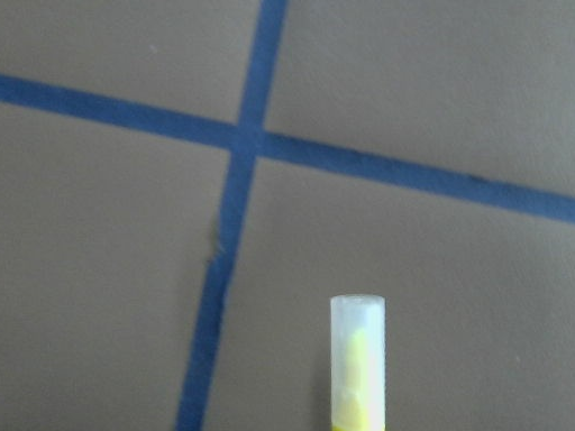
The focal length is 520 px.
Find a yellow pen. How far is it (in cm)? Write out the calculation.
Location: (356, 313)
Edges: (331, 385), (384, 385)
Size in pixels = 384 − 331 = 53 px
Actual size ≈ 1.4 cm
Depth = focal length × actual size ÷ size in pixels = 520 × 1.4 ÷ 53 = 13.7 cm
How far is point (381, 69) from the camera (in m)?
0.201
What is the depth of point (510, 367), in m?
0.196
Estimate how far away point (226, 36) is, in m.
0.198
